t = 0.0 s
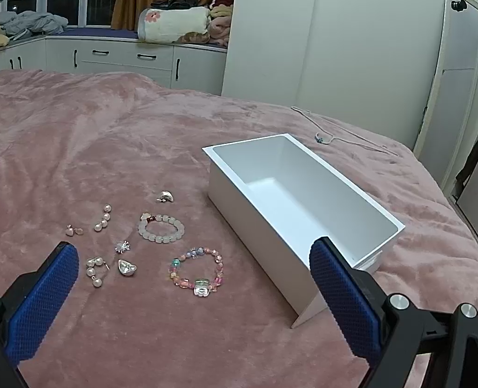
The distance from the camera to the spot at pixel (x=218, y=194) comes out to 47.0 cm.
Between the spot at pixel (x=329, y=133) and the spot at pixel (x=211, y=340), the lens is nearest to the spot at pixel (x=211, y=340).
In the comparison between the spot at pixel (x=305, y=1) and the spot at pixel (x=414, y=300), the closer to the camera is the spot at pixel (x=414, y=300).
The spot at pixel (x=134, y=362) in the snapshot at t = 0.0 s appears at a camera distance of 25.4 cm.
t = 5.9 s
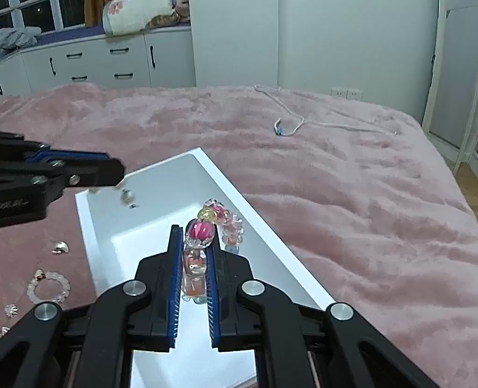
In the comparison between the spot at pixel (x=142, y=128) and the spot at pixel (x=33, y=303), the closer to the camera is the spot at pixel (x=33, y=303).
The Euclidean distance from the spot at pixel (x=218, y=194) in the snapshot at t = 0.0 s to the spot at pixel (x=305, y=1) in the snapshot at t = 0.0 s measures 116.3 cm.
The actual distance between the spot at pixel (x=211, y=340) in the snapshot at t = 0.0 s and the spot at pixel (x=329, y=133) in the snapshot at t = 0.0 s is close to 67.4 cm.
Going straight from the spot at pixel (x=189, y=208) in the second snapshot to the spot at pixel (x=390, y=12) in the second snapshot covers 126.3 cm.
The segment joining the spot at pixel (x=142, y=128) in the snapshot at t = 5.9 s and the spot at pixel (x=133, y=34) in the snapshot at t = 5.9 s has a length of 116.2 cm.
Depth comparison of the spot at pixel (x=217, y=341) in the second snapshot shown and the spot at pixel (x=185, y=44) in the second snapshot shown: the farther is the spot at pixel (x=185, y=44) in the second snapshot shown.
